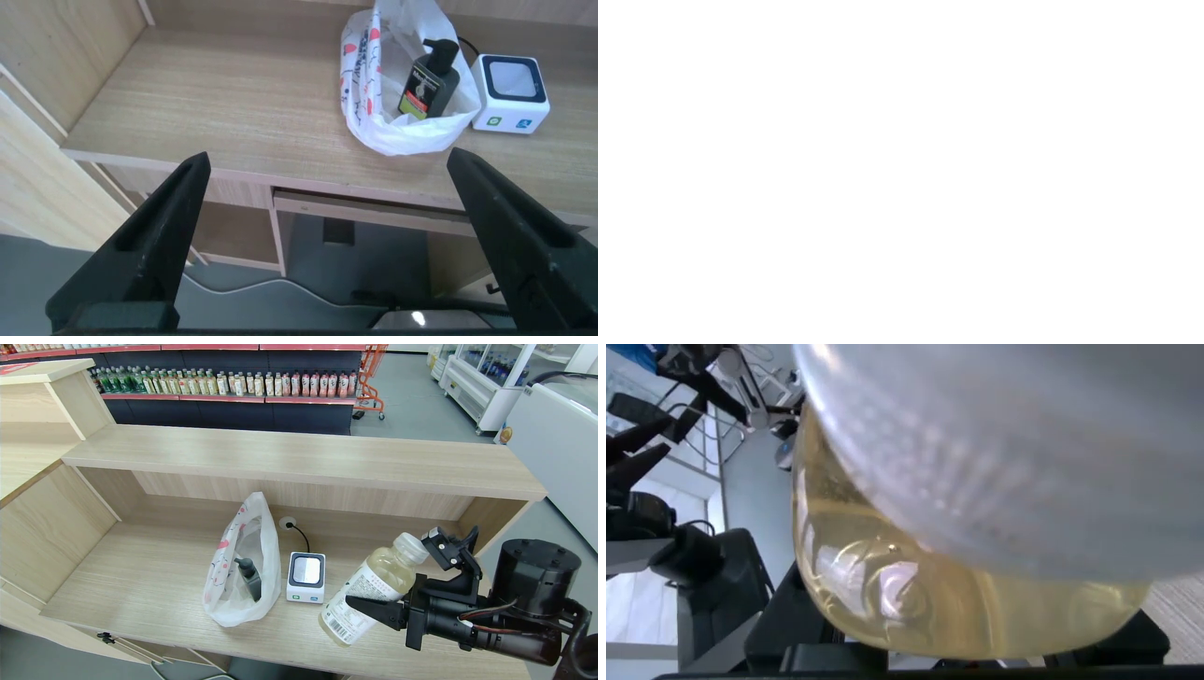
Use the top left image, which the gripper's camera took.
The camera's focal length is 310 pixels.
### What's the camera depth reading for the bag @ (x=374, y=103) in m? No need to be exact.
About 0.43 meters.

### From the camera, how far is the point at (x=363, y=108) in m? No need to be exact.
About 0.43 meters.

### How much distance separates the camera from the point at (x=218, y=157) in m? No need to be exact.
About 0.46 meters.

